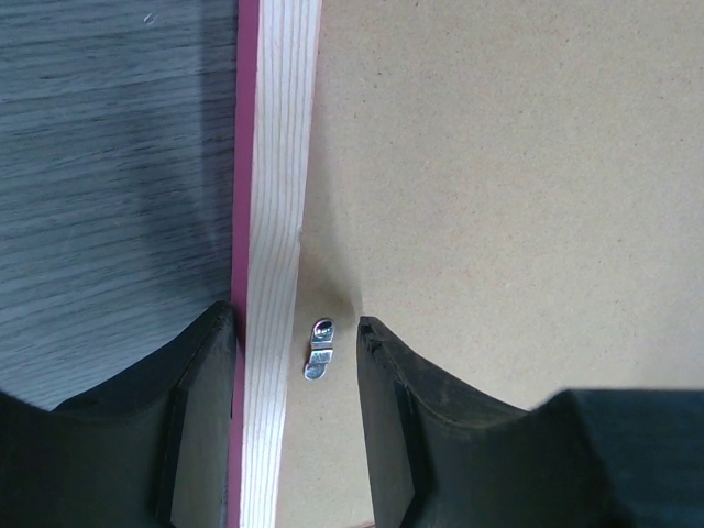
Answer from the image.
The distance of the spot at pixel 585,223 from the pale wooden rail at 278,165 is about 13 cm.
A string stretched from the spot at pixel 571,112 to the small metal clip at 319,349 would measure 12 cm.
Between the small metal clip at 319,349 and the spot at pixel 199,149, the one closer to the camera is the spot at pixel 199,149.
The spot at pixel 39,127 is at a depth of 11 cm.
